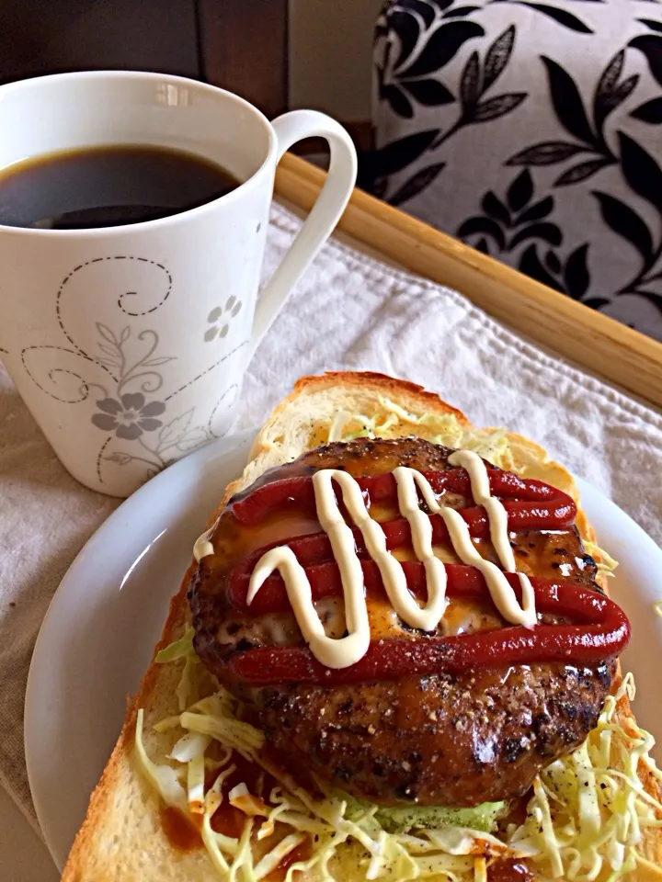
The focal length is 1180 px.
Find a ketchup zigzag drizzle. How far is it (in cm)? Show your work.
Location: (414, 580)
Edges: (200, 547), (620, 609)
Span in pixels = √((620 − 200)² + (609 − 547)²) = 425 px
True span ≈ 9.8 cm
Distance from the camera = focal length × true span ÷ span in pixels = 1180 × 9.8 ÷ 425 = 27.2 cm
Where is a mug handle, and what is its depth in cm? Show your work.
Location: (318, 211)
Edges: (252, 353), (331, 119)
Span in pixels = √((331 − 252)² + (353 − 119)²) = 247 px
True span ≈ 7.0 cm
Distance from the camera = focal length × true span ÷ span in pixels = 1180 × 7.0 ÷ 247 = 33.4 cm
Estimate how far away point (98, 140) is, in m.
0.324
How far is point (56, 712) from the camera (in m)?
0.277
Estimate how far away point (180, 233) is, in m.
0.283
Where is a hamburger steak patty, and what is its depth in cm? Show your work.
Location: (410, 710)
Edges: (208, 556), (561, 754)
Span in pixels = √((561 − 208)² + (754 − 556)²) = 405 px
True span ≈ 8.9 cm
Distance from the camera = focal length × true span ÷ span in pixels = 1180 × 8.9 ÷ 405 = 25.9 cm
